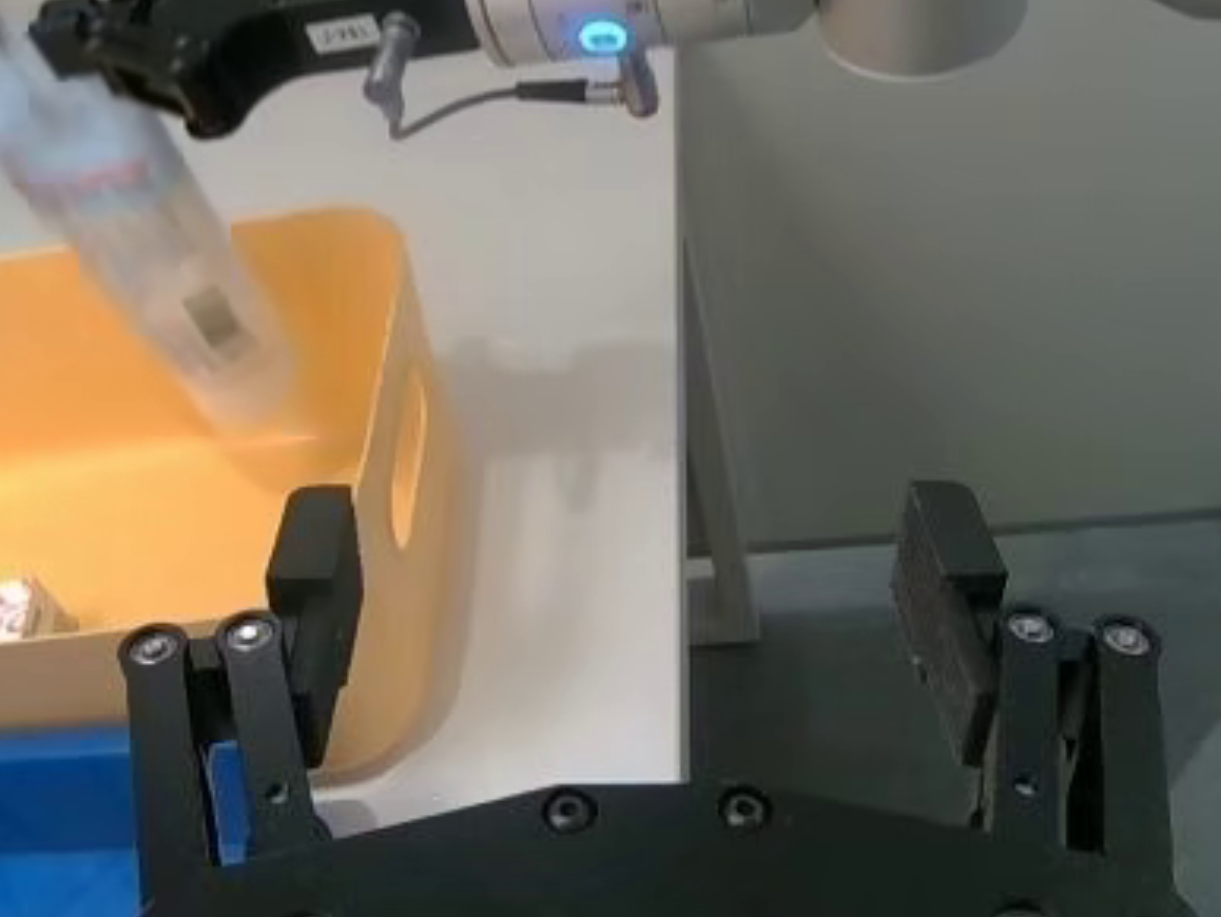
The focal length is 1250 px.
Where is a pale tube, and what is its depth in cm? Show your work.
Position in the image: (112, 232)
Edge pixels: (74, 248), (181, 154)
Apparent span = √((181 − 74)² + (248 − 154)²) = 142 px
True span ≈ 4.7 cm
Distance = focal length × true span ÷ apparent span = 1250 × 4.7 ÷ 142 = 41.4 cm
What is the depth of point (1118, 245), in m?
1.006
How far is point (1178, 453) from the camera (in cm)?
120.7
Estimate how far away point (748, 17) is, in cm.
32.6
